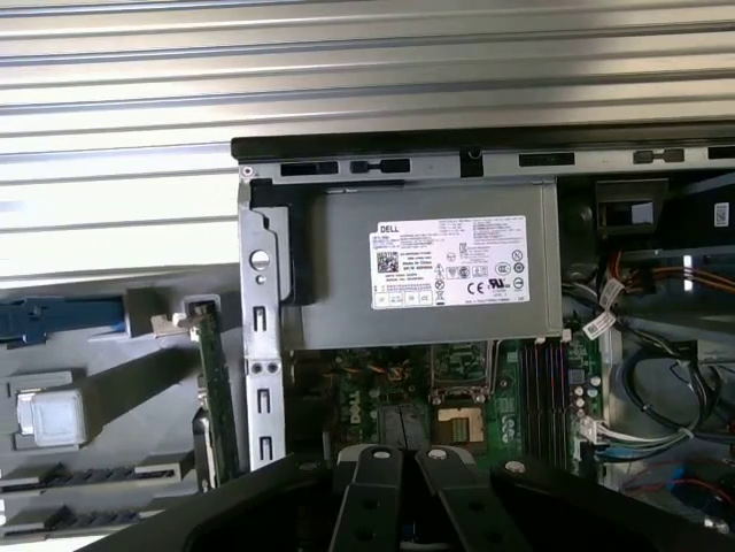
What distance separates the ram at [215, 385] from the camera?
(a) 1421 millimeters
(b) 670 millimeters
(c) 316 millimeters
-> c
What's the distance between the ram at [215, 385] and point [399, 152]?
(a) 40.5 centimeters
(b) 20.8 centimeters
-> b
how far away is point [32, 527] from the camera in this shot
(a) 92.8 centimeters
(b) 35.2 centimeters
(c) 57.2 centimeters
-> b
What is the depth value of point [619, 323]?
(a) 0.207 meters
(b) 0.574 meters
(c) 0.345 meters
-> c
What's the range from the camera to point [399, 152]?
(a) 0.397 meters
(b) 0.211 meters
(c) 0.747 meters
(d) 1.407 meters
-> b
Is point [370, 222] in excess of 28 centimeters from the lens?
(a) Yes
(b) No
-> b
